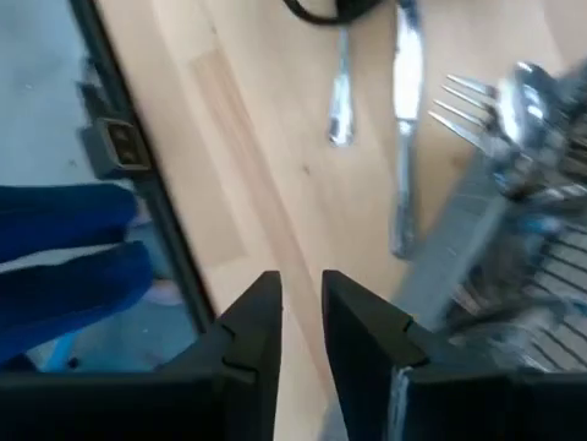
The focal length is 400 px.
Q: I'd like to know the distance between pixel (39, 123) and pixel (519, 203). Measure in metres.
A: Approximately 1.53 m
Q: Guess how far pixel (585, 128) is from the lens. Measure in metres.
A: Approximately 0.18 m
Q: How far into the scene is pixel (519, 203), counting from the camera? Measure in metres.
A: Approximately 0.19 m
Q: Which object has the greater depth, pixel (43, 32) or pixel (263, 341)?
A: Pixel (43, 32)
